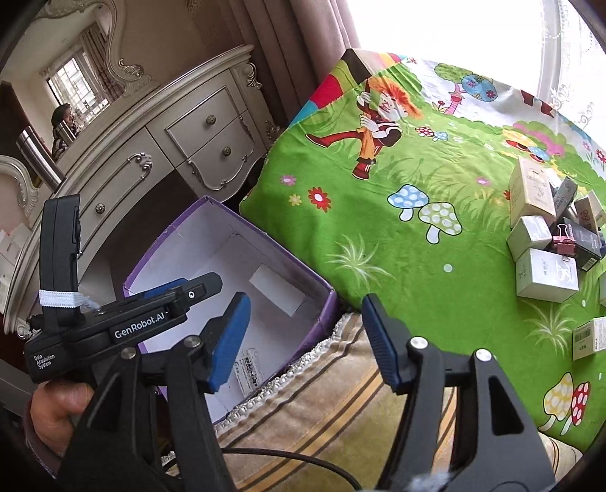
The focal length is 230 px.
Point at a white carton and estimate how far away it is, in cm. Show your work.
Position in the image: (276, 290)
Edges: (269, 300), (284, 278)
Apparent size = sqrt((284 - 269)^2 + (300 - 278)^2) = 27 px
True size: about 3.7 cm
Distance = focal length * true size / apparent size = 230 * 3.7 / 27 = 31.5 cm
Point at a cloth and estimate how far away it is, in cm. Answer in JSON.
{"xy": [378, 246], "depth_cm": 24.9}
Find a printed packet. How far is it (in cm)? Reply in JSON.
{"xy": [247, 372], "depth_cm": 27.8}
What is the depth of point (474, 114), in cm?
36.7
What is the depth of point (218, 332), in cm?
8.0
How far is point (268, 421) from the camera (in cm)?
12.3
